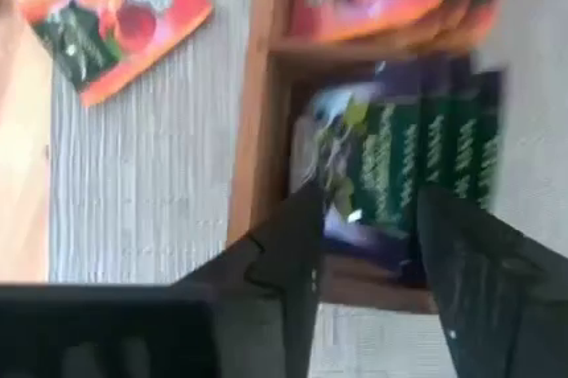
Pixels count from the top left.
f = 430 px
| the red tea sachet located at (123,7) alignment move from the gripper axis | 108mm left and 44mm up |
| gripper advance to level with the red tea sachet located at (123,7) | 112mm |
